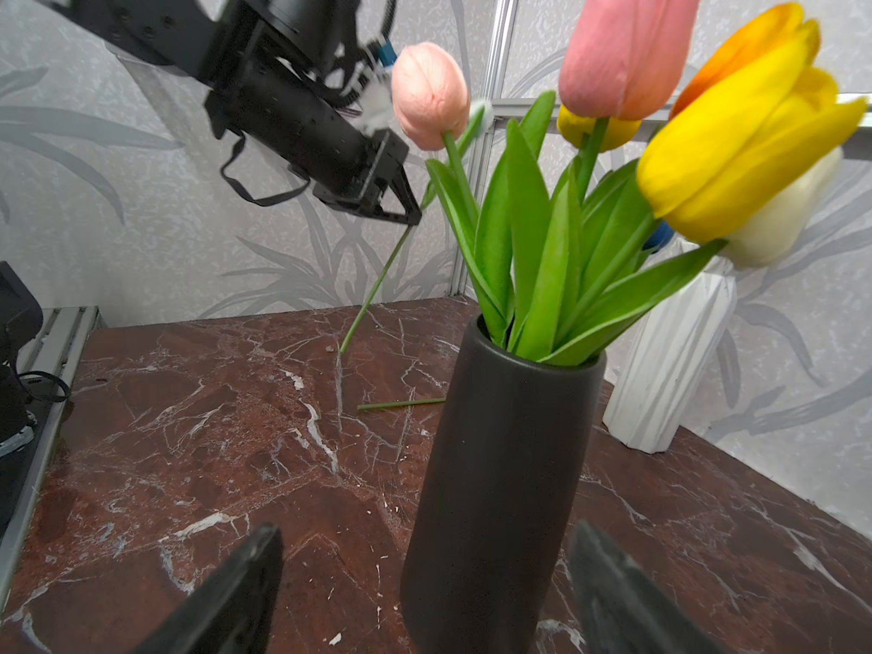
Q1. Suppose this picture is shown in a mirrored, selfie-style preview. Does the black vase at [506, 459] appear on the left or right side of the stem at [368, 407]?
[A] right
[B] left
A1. B

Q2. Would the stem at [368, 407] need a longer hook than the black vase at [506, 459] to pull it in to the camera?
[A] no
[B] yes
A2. B

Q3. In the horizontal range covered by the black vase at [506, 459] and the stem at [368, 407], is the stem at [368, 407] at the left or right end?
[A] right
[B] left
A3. B

